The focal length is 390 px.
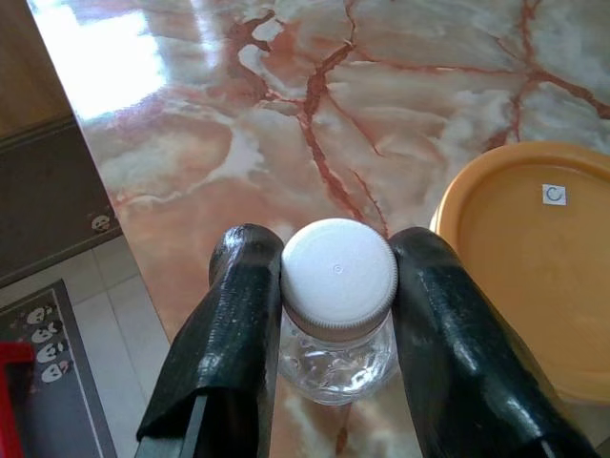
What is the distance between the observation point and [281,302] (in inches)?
3.47

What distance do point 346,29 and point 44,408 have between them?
0.99 meters

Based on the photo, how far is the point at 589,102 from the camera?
0.954ft

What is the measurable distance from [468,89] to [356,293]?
26.6 centimetres

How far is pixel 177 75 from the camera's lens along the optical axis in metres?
0.30

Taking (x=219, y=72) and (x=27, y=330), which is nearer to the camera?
(x=219, y=72)

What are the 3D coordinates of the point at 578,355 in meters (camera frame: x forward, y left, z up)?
(0.159, -0.114, -0.054)

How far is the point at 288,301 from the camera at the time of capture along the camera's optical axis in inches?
3.45

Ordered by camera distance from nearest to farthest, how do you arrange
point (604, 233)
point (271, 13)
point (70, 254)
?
point (604, 233) < point (271, 13) < point (70, 254)

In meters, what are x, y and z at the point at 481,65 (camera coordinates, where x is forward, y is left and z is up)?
(0.308, -0.141, 0.131)

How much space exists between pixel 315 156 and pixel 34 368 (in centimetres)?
96.2

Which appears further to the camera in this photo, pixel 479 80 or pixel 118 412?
pixel 118 412

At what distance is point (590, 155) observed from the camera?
19.6cm

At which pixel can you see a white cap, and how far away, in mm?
(337,269), 90 mm

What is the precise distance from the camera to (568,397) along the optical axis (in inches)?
5.81

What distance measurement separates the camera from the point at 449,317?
0.215 feet

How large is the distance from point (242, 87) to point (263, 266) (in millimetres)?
245

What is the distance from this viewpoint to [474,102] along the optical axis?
0.947ft
